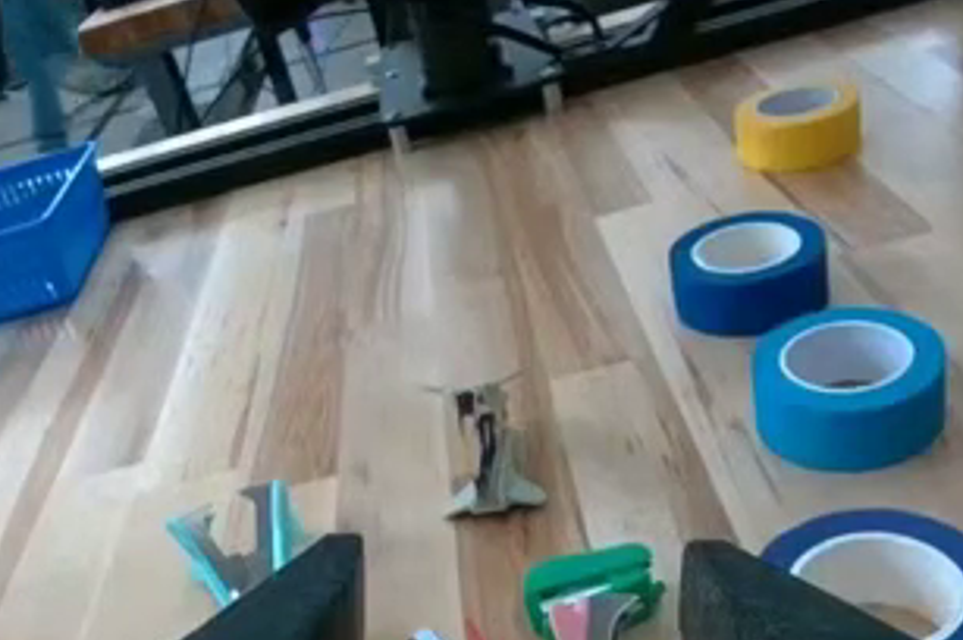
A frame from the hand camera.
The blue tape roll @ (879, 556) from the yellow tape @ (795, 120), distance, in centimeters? 31.1 centimeters
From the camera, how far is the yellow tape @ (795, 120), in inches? 20.0 inches
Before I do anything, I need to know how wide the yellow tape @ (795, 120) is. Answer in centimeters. 5.7 centimeters
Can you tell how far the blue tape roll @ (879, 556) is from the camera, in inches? 10.5 inches
